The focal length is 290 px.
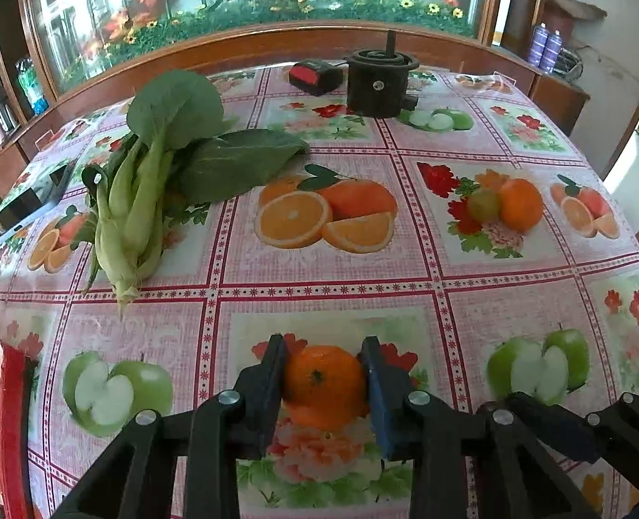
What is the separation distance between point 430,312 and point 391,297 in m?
0.023

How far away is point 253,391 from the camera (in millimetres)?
82

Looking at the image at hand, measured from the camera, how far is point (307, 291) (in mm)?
145

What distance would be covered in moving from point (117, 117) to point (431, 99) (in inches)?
16.21

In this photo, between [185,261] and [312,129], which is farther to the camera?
[312,129]

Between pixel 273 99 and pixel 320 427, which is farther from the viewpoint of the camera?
pixel 273 99

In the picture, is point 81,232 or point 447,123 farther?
point 447,123

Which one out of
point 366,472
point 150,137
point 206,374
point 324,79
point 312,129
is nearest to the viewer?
point 366,472

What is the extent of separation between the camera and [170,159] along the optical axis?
0.177m

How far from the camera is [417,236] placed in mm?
165

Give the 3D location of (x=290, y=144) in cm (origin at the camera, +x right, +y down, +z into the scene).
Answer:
(-2.1, -8.3, 19.2)

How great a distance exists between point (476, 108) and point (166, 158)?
32.0 centimetres

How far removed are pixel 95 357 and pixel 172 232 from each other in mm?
94

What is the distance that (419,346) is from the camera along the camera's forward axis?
12.8 cm

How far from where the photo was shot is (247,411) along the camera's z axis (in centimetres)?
7.3

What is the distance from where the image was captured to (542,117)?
25.5 centimetres

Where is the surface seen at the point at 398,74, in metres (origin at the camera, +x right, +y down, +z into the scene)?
(0.071, -0.168, 0.212)

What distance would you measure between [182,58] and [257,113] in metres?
0.846

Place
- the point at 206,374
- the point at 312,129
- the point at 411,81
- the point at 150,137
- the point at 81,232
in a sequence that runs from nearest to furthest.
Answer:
the point at 206,374 < the point at 81,232 < the point at 150,137 < the point at 312,129 < the point at 411,81

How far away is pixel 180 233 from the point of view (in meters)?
0.168

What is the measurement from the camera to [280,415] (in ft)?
0.360

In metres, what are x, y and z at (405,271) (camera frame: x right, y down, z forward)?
(0.047, 0.006, 0.152)
